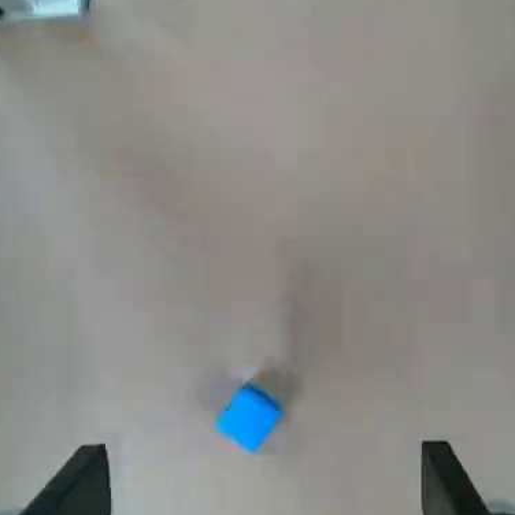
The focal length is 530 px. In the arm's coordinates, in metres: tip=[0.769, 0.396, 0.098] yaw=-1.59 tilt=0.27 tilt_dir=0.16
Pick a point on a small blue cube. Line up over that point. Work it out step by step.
Small blue cube: pixel (252, 414)
Where the gripper would land: (290, 409)
Offset right in the picture ≈ -0.015 m
Offset up in the picture ≈ 0.001 m
Picture right, in the arm's axes = (cos(yaw), sin(yaw)) = (cos(-1.59), sin(-1.59)) = (-0.019, -1.000)
Picture up, in the arm's axes = (-sin(yaw), cos(yaw)) = (1.000, -0.019)
Move = offset right * picture right + offset up * picture up = -0.015 * (-0.019, -1.000) + 0.001 * (1.000, -0.019) = (0.001, 0.015) m
Target = tip + move = (0.769, 0.396) + (0.001, 0.015) = (0.770, 0.411) m
Distance to move = sqrt(0.001^2 + 0.015^2) = 0.015 m
Lined up before moving (within 0.02 m)? 0.015 < 0.02, so yes
